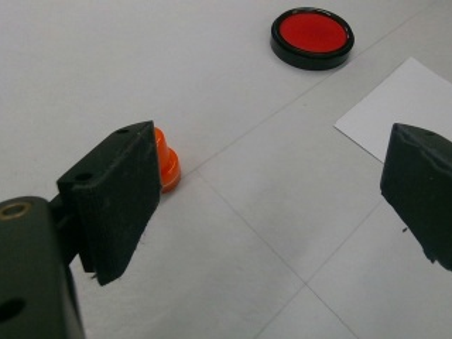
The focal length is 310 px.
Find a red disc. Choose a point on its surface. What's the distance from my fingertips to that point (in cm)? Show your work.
Where the fingertips would meet: pixel (265, 156), depth ≈ 10.8 cm
Red disc: pixel (310, 31), depth ≈ 25.1 cm
Ahead = object depth - fingertip depth = 25.1 - 10.8 = 14.3 cm
Right of the fingertips ≈ 4.3 cm
Down from the fingertips ≈ -10.9 cm
Distance = √(ahead² + right² + down²) = √(14.3² + 4.3² + (-10.9)²) = 18.5 cm
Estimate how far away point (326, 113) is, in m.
0.22
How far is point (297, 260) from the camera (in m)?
0.16
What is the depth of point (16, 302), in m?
0.05
